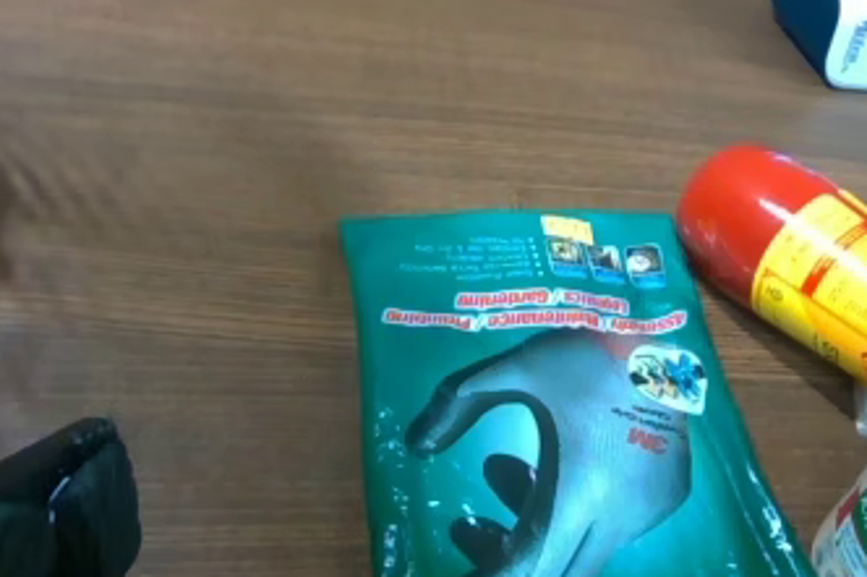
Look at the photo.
<question>How much higher or lower than the tool line is the glove packet @ 573,513, as seen by the wrist camera? Roughly is fine.</question>
<answer>down: 13 centimetres</answer>
<question>How far is the glove packet @ 573,513 from where the picture was taken? Roughly is fine.</question>
<answer>approx. 25 centimetres</answer>
